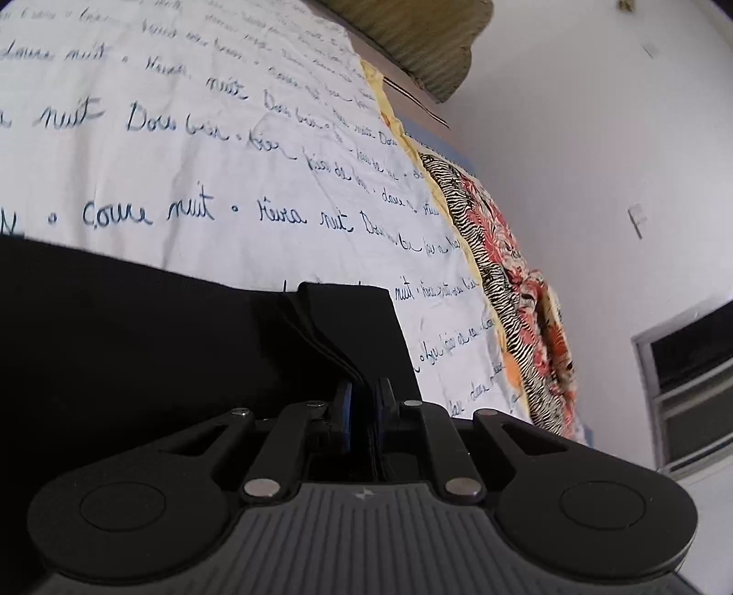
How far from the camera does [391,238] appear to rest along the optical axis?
14.63 inches

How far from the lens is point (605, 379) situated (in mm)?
1536

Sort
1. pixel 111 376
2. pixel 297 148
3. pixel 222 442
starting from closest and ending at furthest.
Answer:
pixel 222 442, pixel 111 376, pixel 297 148

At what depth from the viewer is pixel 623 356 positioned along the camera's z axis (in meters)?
1.476

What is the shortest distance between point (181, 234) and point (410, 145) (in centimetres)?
58.7

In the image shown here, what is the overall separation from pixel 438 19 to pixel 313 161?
1401mm

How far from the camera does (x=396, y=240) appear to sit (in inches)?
15.76

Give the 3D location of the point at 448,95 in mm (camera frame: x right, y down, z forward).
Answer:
(508, -1254, 1749)

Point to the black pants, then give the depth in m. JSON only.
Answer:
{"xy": [137, 330], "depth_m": 0.121}

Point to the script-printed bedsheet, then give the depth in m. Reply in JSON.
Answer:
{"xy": [206, 151], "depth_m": 0.192}

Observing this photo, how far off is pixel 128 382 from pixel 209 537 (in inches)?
3.74

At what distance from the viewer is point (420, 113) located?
111.3 cm

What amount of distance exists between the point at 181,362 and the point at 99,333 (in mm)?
40

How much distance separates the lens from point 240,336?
0.159 meters

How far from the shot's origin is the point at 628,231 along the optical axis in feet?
4.562

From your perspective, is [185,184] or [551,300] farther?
[551,300]

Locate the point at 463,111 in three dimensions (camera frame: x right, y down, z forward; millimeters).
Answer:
(598, -1150, 1758)

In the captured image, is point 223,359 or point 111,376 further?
point 223,359

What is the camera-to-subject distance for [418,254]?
17.17 inches
